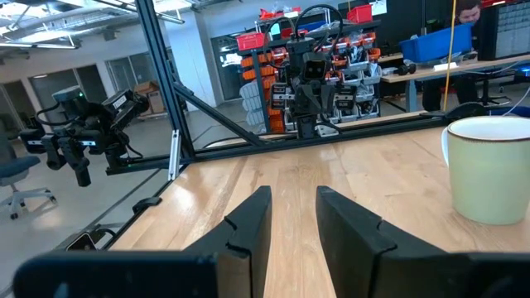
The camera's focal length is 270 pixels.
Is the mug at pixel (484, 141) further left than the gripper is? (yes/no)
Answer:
no
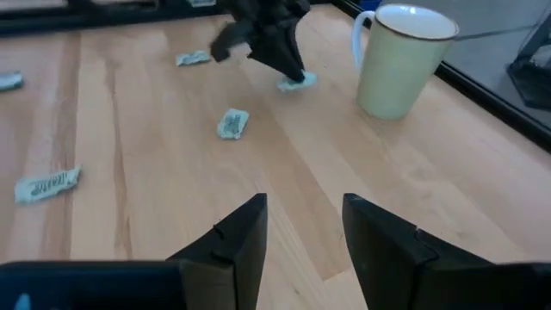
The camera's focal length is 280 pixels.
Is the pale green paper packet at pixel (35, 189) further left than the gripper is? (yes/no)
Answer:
yes
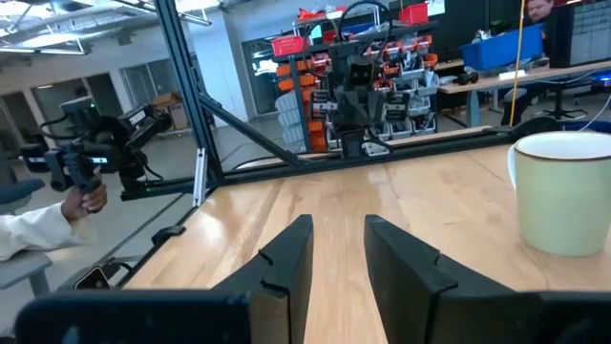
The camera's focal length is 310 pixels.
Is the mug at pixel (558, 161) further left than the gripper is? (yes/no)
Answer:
no
